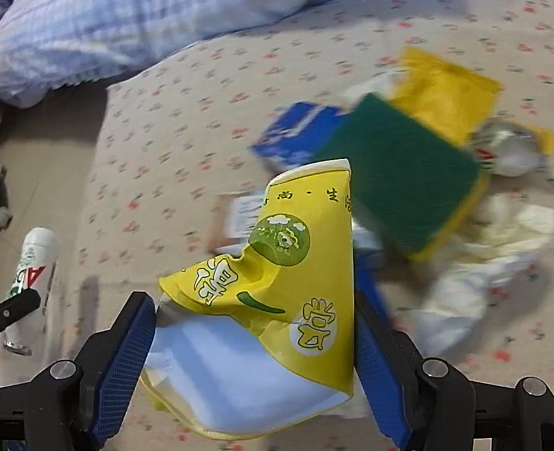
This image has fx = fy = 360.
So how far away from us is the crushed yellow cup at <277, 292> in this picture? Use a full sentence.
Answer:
The range from the camera to the crushed yellow cup at <277, 292> is 3.5 in.
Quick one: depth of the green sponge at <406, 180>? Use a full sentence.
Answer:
Measured from the camera, the green sponge at <406, 180> is 7.0 in away.
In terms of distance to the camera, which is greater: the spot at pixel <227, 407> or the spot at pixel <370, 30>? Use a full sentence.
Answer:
From the camera's viewpoint, the farther of the spot at pixel <227, 407> and the spot at pixel <370, 30> is the spot at pixel <370, 30>.
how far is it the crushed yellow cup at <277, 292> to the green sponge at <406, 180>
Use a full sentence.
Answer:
The segment joining the crushed yellow cup at <277, 292> and the green sponge at <406, 180> has a length of 4.7 in.
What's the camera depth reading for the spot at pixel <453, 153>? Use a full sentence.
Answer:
From where the picture was taken, the spot at pixel <453, 153> is about 6.7 in away.
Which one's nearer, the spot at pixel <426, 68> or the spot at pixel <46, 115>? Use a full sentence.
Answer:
Depth-wise, of the spot at pixel <426, 68> and the spot at pixel <46, 115>, the nearer is the spot at pixel <426, 68>.
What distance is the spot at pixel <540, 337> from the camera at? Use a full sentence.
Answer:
The camera is separated from the spot at pixel <540, 337> by 7.3 in.
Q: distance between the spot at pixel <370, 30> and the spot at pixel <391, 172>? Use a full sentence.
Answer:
Going straight from the spot at pixel <370, 30> to the spot at pixel <391, 172> covers 9.1 in.
